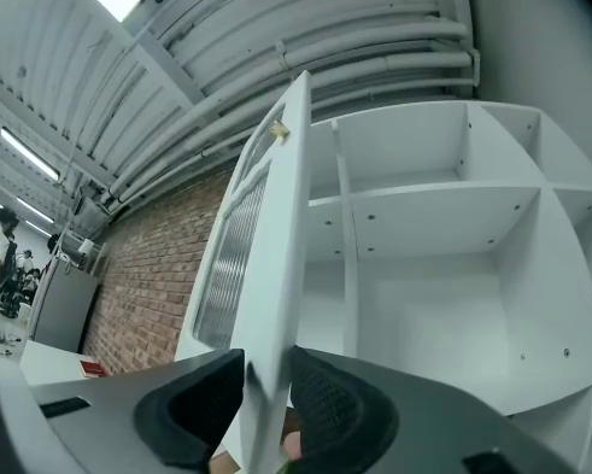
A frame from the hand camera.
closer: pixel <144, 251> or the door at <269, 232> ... The door at <269, 232>
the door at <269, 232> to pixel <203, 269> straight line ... 225 millimetres
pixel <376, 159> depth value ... 573 millimetres
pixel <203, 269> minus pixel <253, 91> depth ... -903 millimetres
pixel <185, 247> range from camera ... 939 millimetres
